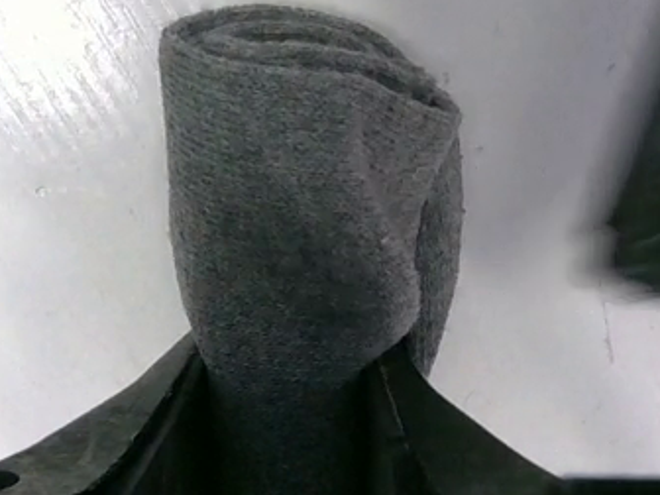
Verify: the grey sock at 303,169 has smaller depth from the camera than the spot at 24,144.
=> Yes.
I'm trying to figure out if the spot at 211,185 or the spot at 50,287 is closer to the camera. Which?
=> The spot at 211,185.
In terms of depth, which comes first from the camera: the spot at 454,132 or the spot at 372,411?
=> The spot at 372,411.
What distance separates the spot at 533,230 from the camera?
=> 0.149 m.
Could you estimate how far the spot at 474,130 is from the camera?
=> 0.143 m.
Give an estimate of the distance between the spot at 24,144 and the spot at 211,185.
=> 0.045 m.
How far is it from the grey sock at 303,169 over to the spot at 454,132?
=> 0.039 m.
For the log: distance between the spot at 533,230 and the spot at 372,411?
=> 0.055 m.
